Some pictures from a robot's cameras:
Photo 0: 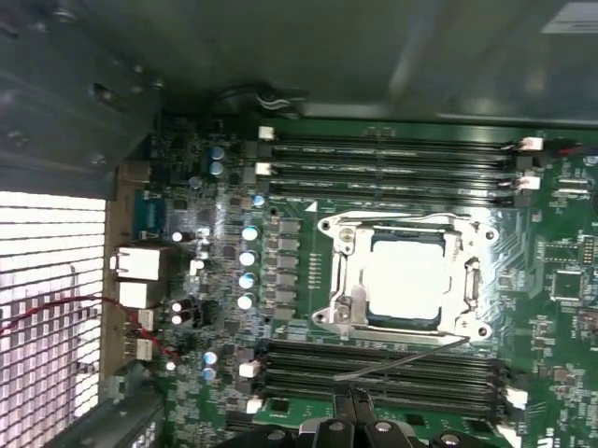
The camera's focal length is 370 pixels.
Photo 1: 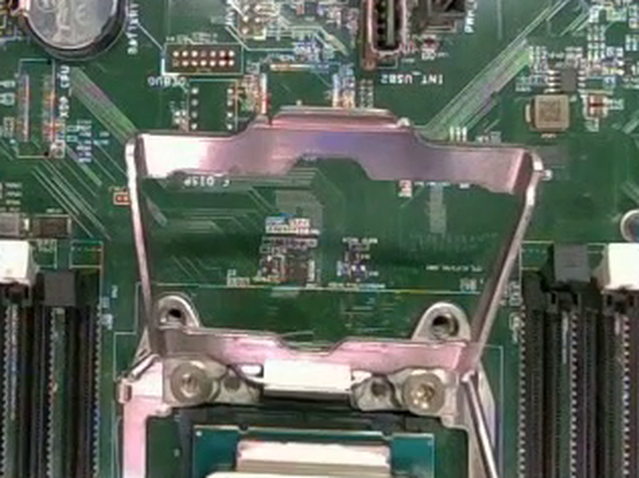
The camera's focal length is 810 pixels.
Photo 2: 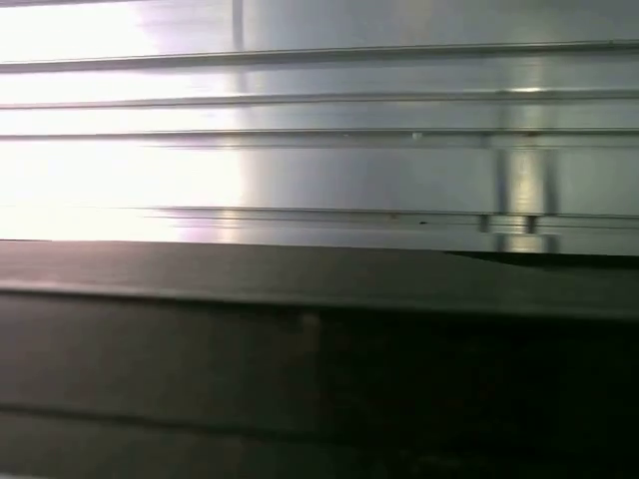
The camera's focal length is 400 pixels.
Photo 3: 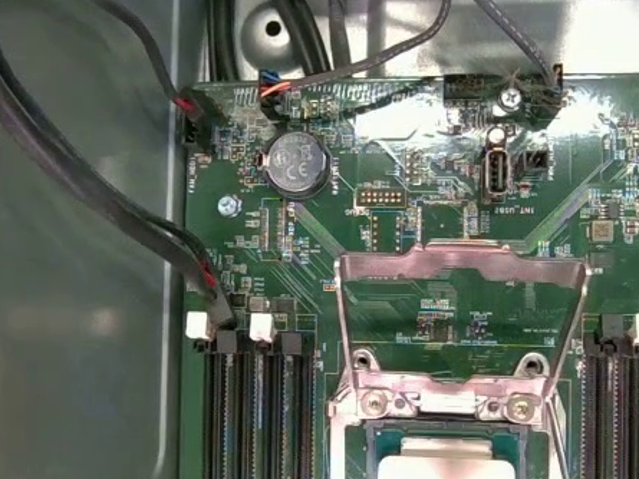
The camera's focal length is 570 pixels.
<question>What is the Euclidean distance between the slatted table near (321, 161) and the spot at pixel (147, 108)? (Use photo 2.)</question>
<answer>Approximately 78mm.</answer>
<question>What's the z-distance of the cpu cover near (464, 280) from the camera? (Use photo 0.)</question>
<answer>Approximately 214mm.</answer>
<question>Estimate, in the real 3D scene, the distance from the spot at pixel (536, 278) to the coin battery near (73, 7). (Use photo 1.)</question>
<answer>Approximately 110mm.</answer>
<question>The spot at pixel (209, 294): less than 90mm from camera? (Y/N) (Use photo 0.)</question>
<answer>N.</answer>
